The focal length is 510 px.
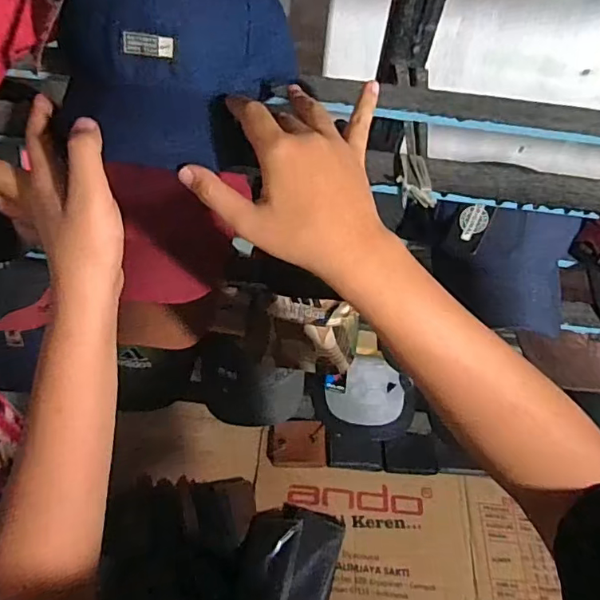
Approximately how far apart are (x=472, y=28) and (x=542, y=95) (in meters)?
0.154

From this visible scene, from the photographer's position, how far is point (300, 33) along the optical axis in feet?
2.434

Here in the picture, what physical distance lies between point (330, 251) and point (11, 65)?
347 mm

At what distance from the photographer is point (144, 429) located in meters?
1.063

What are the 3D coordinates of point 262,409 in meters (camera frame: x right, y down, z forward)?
(-0.062, 0.183, 0.854)

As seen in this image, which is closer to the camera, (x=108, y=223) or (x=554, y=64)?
(x=108, y=223)

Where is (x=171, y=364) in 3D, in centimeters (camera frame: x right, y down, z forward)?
(-22.0, 11.0, 87.3)

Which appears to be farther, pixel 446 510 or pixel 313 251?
pixel 446 510

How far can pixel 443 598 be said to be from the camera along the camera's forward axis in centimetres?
92.8

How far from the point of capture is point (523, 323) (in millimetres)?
538

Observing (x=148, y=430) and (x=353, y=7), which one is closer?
(x=353, y=7)

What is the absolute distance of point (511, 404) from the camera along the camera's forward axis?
0.360 m

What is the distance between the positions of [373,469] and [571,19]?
841mm

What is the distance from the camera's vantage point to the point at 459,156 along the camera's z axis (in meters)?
0.835

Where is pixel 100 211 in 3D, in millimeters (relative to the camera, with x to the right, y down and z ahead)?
(-139, -62, 358)

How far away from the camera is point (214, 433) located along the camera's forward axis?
3.566 ft

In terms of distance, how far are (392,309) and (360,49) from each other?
0.539 m

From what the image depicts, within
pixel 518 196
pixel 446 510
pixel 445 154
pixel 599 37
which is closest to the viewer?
pixel 518 196

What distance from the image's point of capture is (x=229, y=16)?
404mm

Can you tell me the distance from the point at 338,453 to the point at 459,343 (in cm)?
76.3

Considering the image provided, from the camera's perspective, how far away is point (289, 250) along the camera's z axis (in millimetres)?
360

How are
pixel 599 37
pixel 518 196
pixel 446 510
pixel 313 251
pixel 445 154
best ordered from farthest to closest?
pixel 446 510 → pixel 445 154 → pixel 599 37 → pixel 518 196 → pixel 313 251

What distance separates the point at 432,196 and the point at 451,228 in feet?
0.487
